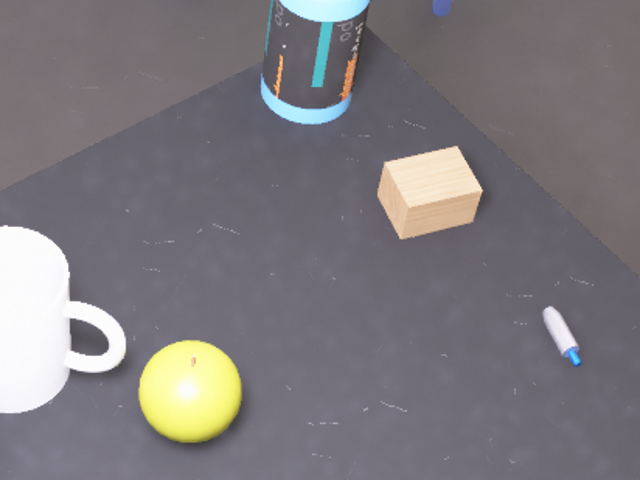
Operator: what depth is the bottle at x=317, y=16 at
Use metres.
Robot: The camera depth at the bottle at x=317, y=16 is 1.028 m.
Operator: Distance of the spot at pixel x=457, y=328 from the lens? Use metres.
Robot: From the viewpoint of this photo, the spot at pixel x=457, y=328 is 1.010 m away.
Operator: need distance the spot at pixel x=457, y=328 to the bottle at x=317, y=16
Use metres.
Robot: Taking depth into account, the spot at pixel x=457, y=328 and the bottle at x=317, y=16 are 0.228 m apart.
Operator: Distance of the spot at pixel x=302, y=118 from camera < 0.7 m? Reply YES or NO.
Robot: NO
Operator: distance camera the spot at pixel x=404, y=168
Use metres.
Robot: The camera is separated from the spot at pixel x=404, y=168 by 1.046 m.
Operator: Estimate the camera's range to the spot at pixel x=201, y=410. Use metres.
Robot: In this image, the depth of the spot at pixel x=201, y=410 is roughly 0.893 m.
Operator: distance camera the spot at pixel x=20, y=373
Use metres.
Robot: Seen from the camera, the spot at pixel x=20, y=373 lies at a depth of 0.899 m.
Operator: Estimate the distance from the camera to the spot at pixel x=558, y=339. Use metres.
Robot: Looking through the camera, the spot at pixel x=558, y=339 is about 1.002 m away.
